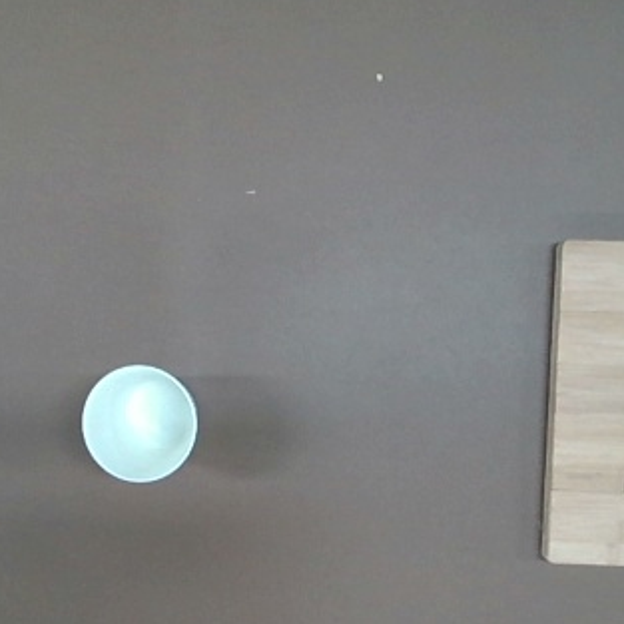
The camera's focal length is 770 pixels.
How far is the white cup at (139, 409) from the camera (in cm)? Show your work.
Actual size ≈ 8.4 cm
Edges: (139, 365), (139, 481)
Apparent size = 481 - 365 = 116 px
Depth = focal length · actual size / apparent size = 770 · 8.4 / 116 = 55.8 cm
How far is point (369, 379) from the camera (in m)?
0.581
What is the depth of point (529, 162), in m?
0.568
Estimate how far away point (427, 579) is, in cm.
58.7
